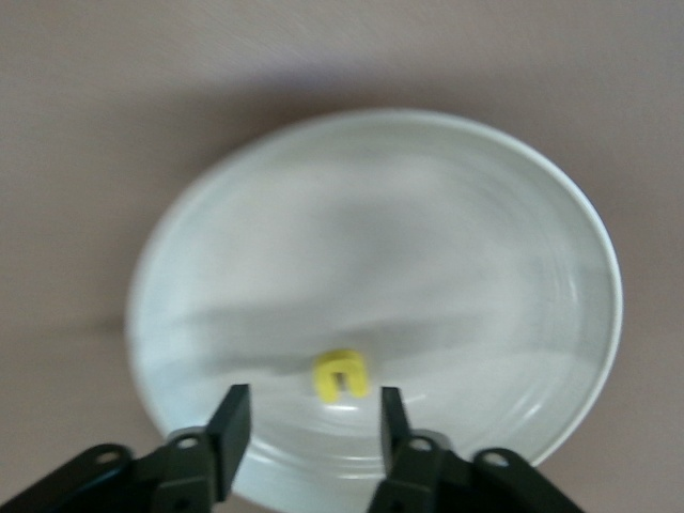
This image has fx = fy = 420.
What's the z-distance of the spot at pixel x=332, y=234 from the camera (millimetres)?
Answer:
167 mm
The spot at pixel x=308, y=473 from the spot at pixel x=332, y=234, distance (millimetres)?
Answer:
126 mm
Who is nearer to the camera, the spot at pixel x=44, y=30 or the spot at pixel x=664, y=479?
Answer:
the spot at pixel x=44, y=30
what is distance of the spot at pixel x=308, y=473 to the camera
(Unit: millimetres)
Answer:
208 mm
From where this photo was taken, how far away is the spot at pixel x=432, y=422 (millimetres)?
Answer:
206 mm
distance from camera to the spot at pixel x=67, y=413 (millimetres)?
Answer:
204 mm
